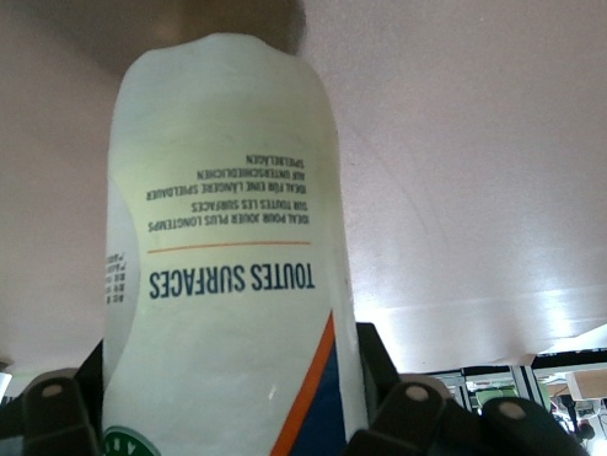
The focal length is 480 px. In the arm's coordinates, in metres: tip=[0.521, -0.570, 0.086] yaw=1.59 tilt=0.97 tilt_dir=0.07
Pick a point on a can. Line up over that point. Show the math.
Can: pixel (224, 280)
Spot straight below the gripper: (232, 125)
Error right in the image ≈ -0.001 m
Error up in the image ≈ 0.064 m (measured in the arm's xy plane; from this camera angle, the point appears below the landing spot)
Image right, in the arm's axes = (cos(yaw), sin(yaw)) = (cos(1.59), sin(1.59)) = (-0.019, 1.000)
Image up, in the arm's axes = (-sin(yaw), cos(yaw)) = (-1.000, -0.019)
Move = error right × image right + error up × image up = -0.001 × (-0.019, 1.000) + 0.064 × (-1.000, -0.019) = (-0.064, -0.002) m
Target = tip + move = (0.521, -0.570) + (-0.064, -0.002) = (0.457, -0.572) m
Length of the move = √((-0.064)² + (-0.002)²) = 0.064 m
Lined up to begin with (within 0.02 m)? 0.064 ≥ 0.02, so no
